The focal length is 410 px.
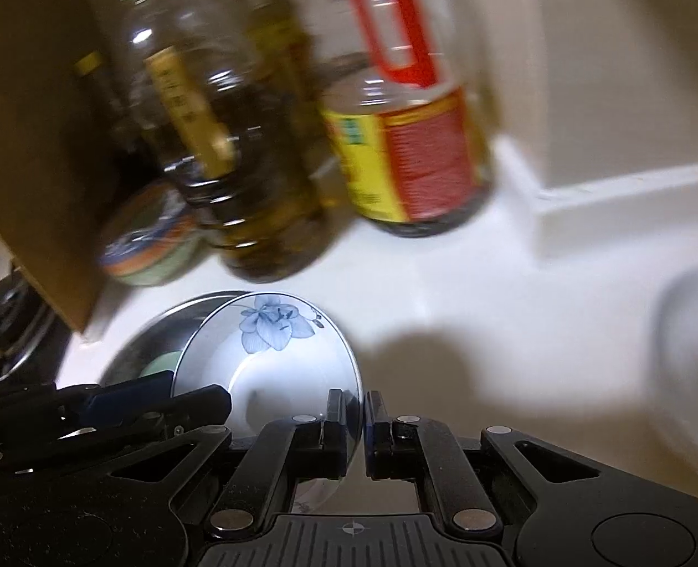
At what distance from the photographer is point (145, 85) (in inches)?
9.47

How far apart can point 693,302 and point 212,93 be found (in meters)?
0.37

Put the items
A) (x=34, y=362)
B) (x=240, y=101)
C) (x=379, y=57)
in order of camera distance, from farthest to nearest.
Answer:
(x=34, y=362) > (x=240, y=101) > (x=379, y=57)

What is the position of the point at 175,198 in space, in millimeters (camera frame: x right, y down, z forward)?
(-186, -93, 413)

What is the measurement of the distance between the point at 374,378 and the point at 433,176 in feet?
0.50

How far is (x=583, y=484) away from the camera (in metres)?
0.06

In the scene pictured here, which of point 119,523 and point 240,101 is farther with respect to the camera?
point 240,101

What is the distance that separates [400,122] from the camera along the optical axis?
26.3 cm

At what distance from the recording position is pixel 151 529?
0.05m

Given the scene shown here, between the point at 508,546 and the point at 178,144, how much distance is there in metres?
0.31

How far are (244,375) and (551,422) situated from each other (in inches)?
6.74

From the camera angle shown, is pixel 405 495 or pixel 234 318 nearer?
pixel 234 318

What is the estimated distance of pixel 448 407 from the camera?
9.35 inches

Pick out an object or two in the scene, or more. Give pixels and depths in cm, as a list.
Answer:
- flowered bowl (270, 361): 17.6 cm

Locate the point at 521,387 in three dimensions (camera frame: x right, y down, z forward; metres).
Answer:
(0.104, 0.063, 0.231)

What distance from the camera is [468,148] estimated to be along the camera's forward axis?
0.980 ft

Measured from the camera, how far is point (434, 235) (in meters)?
0.34

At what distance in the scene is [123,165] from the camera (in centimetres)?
48.6
